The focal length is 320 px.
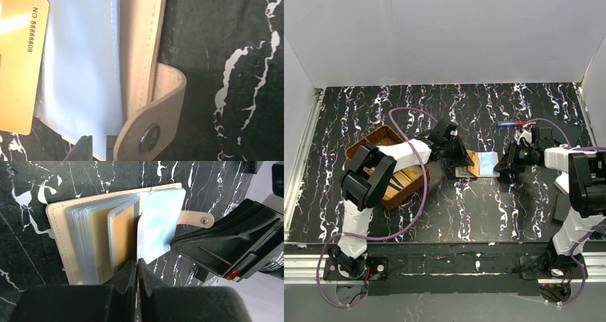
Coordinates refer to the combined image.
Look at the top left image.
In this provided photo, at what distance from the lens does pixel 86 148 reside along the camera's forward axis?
0.124m

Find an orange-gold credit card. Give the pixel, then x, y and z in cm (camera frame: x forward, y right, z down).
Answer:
[2, 89], at (17.4, -7.9, 0.5)

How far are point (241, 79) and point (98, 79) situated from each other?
0.061 meters

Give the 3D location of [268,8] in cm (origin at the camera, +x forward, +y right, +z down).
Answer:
(10.2, 3.7, -2.1)

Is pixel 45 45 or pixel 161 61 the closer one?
pixel 161 61

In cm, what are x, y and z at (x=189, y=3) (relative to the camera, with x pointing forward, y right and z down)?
(11.7, 1.6, -2.7)

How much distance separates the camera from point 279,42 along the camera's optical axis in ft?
0.337

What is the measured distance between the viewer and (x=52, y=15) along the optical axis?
0.151 m

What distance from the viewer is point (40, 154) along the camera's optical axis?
8.58 inches

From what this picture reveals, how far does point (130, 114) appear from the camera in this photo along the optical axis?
140 millimetres

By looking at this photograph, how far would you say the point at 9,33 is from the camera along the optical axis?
16.2cm

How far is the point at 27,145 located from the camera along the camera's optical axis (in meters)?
0.226

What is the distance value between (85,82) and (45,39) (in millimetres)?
33

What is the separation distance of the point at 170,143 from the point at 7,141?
161mm

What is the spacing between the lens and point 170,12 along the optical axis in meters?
0.123

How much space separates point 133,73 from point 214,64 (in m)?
0.033

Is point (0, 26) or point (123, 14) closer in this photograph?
point (123, 14)

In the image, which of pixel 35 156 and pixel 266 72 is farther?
pixel 35 156
